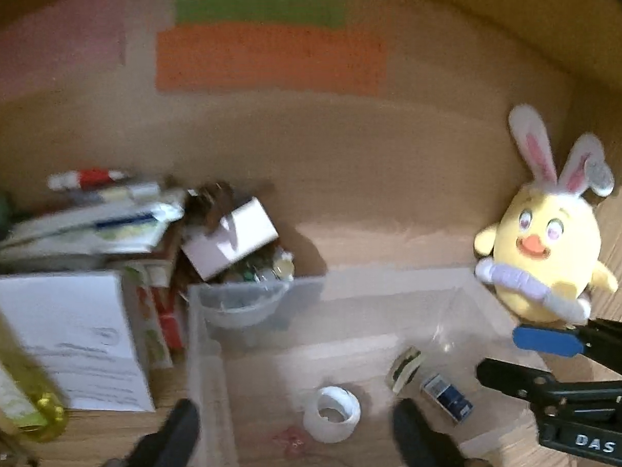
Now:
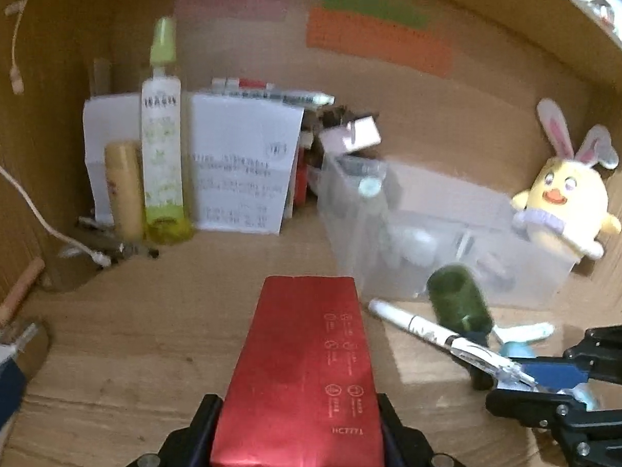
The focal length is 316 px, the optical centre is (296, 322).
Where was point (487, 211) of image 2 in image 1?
[441, 296]
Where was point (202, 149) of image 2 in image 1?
[29, 339]
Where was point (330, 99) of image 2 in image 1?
[177, 208]
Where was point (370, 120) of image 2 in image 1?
[255, 205]
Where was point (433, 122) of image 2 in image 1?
[362, 165]
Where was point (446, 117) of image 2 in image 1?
[380, 155]
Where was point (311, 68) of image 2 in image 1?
[171, 127]
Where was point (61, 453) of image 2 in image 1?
out of view
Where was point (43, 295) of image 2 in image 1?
out of view
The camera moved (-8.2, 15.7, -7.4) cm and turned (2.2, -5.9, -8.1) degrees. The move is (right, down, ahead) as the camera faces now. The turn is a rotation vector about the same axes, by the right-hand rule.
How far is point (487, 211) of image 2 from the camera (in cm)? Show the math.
Same point in image 1: (441, 296)
Lens distortion: too large to triangulate
Depth ≈ 35.0 cm
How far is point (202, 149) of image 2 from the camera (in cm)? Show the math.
Same point in image 1: (29, 339)
Lens distortion: too large to triangulate
Depth ≈ 25.4 cm
